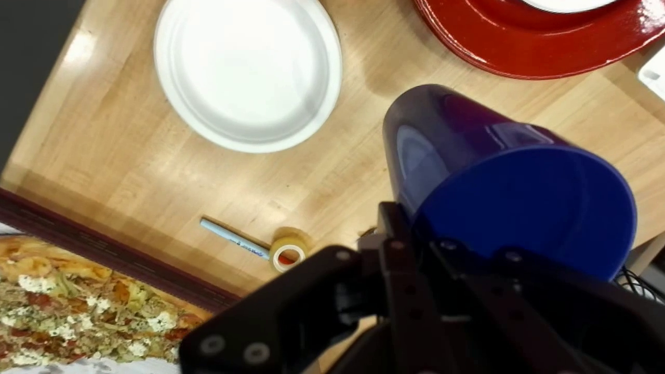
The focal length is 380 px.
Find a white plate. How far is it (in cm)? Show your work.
Location: (248, 52)
Endpoints: (158, 76), (341, 76)
Size in the image = 341 - 158 = 183 px
Actual size ≈ 15.2 cm
Depth = focal length × actual size / size in the image = 380 × 15.2 / 183 = 31.6 cm
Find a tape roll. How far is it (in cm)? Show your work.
Location: (287, 244)
Endpoints: (270, 262), (303, 242)
Size in the image = √((303 - 270)² + (262 - 242)²) = 39 px
Actual size ≈ 4.3 cm
Depth = focal length × actual size / size in the image = 380 × 4.3 / 39 = 41.9 cm
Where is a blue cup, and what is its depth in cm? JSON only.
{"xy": [500, 187], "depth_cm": 19.7}
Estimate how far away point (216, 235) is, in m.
0.439
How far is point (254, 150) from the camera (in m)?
0.355
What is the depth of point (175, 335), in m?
0.505
